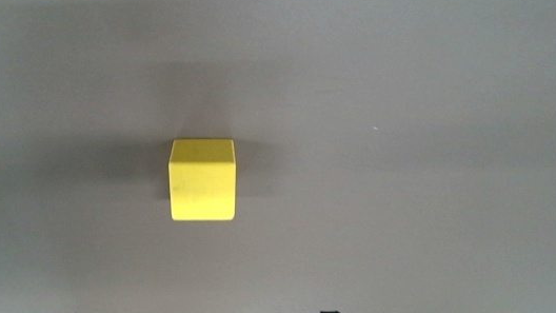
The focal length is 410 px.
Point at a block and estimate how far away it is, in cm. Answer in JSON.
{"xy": [202, 179], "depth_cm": 29.7}
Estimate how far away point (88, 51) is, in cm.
30.1
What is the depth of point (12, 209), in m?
0.361
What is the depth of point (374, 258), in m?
0.389
